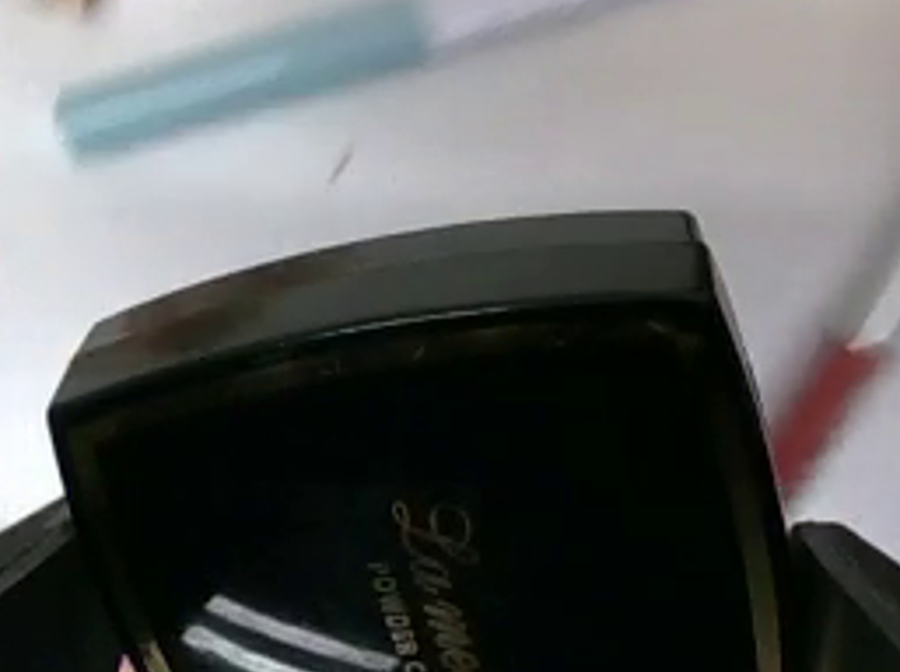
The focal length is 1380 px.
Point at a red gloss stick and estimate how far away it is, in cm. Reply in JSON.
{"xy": [863, 330], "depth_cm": 29.0}
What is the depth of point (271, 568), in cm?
13.2
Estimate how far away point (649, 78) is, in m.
0.27
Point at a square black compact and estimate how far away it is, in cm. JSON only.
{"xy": [425, 505], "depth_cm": 12.8}
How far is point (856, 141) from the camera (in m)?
0.28
